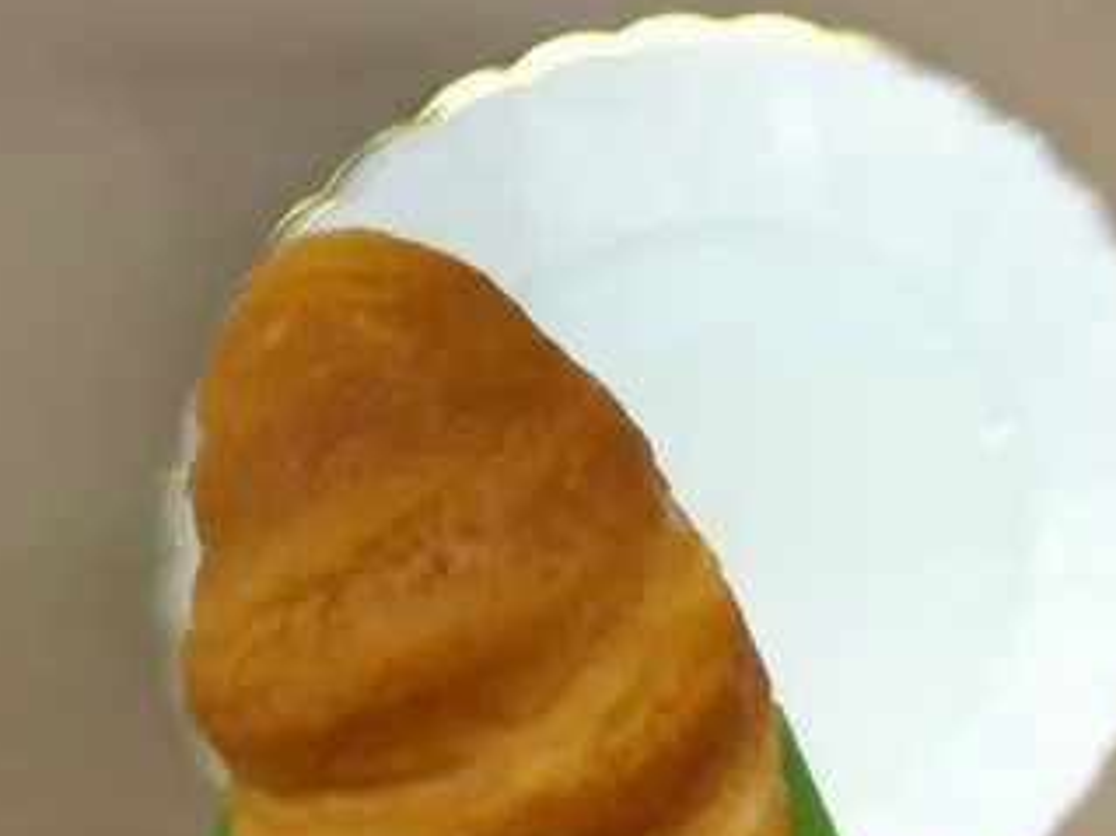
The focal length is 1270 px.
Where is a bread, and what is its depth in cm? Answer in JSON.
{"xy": [477, 687], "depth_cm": 9.6}
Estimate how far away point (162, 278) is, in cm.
24.6
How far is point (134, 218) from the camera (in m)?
0.242
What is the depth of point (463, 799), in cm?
9.7
